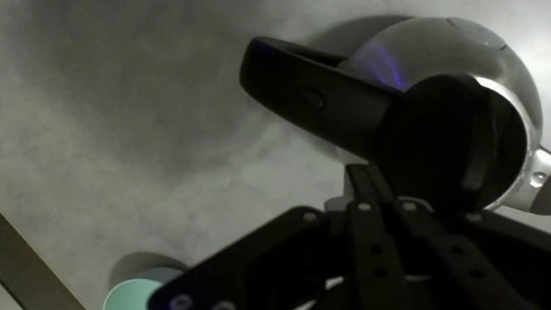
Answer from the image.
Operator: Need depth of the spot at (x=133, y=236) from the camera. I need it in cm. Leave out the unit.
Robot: 56.6
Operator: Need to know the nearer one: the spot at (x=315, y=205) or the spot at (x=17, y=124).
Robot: spot at (x=315, y=205)
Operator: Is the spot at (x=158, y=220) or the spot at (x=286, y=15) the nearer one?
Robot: spot at (x=286, y=15)
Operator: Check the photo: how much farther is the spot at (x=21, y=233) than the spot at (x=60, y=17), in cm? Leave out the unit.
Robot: 12.8
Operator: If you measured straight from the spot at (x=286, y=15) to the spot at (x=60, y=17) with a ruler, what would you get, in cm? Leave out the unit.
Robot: 29.3
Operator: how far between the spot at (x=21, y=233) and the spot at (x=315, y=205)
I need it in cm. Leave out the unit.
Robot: 47.1
